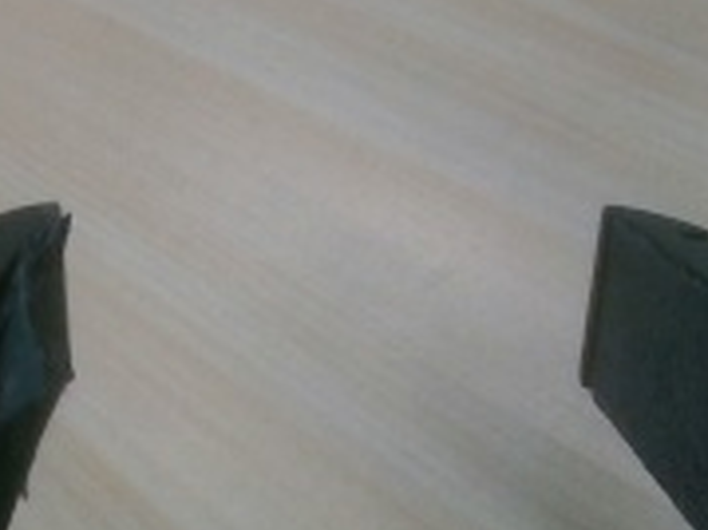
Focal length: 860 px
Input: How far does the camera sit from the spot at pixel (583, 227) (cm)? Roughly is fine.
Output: 17 centimeters
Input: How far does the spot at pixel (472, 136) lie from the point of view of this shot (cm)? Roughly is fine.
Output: 18 centimeters
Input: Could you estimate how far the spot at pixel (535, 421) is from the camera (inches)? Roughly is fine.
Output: 6 inches
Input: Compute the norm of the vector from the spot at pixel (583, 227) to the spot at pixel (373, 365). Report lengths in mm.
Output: 47 millimeters
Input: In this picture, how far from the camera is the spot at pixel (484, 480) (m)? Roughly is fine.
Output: 0.15 meters
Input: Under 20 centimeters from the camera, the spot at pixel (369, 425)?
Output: yes
